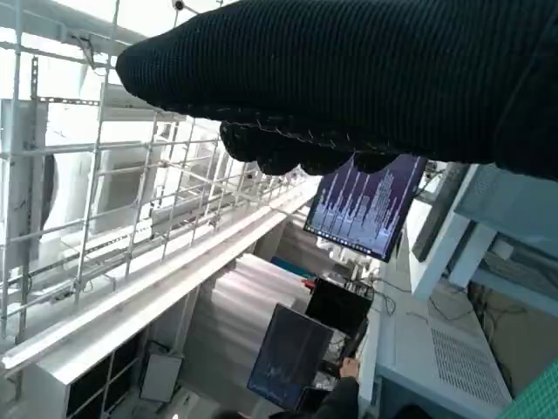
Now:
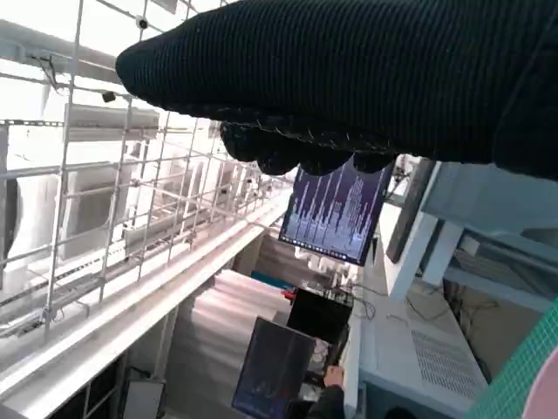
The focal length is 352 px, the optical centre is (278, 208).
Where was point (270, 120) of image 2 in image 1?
on the gripper
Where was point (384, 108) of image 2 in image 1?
on the gripper
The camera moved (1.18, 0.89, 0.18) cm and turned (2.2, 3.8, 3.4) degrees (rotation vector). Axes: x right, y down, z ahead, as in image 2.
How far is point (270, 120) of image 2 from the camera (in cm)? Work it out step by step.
Match in image 1: it moves with the camera, so can't triangulate
Depth ≈ 7.2 cm
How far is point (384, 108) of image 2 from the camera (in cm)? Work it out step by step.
Match in image 1: it moves with the camera, so can't triangulate
Depth ≈ 6.1 cm
